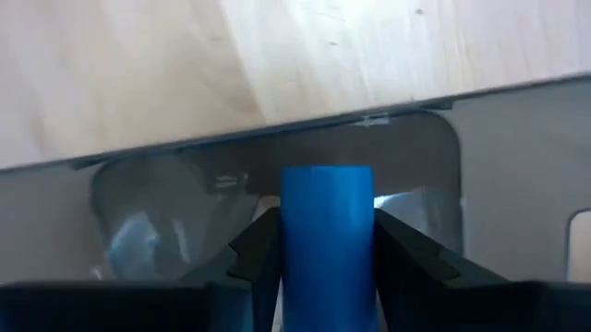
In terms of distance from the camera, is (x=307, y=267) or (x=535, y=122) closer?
(x=307, y=267)

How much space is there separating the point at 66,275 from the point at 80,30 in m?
0.12

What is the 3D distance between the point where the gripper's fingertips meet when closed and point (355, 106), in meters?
0.05

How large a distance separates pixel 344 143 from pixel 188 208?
80 mm

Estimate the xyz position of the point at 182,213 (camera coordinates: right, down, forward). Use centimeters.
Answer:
(-5.5, 2.2, 14.4)

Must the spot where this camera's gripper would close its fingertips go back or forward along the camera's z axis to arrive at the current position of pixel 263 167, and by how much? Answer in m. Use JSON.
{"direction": "forward", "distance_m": 0.029}

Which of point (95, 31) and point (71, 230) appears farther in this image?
point (71, 230)

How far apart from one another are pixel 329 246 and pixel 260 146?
2.56 inches

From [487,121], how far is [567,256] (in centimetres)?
8.3

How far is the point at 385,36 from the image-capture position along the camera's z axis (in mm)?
125

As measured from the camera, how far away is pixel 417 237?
0.08 meters

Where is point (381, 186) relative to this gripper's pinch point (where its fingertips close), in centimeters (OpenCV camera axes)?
(2.9, -1.0, 3.1)

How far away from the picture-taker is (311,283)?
8.6 centimetres

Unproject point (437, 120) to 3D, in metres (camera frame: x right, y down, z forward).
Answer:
(0.063, -0.021, 0.132)

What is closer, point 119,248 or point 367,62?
point 367,62

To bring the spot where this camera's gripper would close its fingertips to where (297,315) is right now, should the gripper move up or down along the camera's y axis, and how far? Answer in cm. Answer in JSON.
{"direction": "down", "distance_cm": 2.5}

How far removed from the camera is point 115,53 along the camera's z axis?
12.7 centimetres

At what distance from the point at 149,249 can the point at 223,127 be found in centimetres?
7.3

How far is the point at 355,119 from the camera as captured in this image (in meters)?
0.13

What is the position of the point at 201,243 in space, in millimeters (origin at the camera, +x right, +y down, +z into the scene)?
(-47, 37, 147)

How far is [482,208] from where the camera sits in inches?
5.58

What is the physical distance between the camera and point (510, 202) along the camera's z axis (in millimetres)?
141

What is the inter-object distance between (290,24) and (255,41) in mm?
16

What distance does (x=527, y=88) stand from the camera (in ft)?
0.42

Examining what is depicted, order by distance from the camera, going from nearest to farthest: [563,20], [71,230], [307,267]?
[307,267] → [563,20] → [71,230]

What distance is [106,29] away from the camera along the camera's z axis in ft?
0.41

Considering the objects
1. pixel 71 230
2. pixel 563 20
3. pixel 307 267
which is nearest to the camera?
pixel 307 267
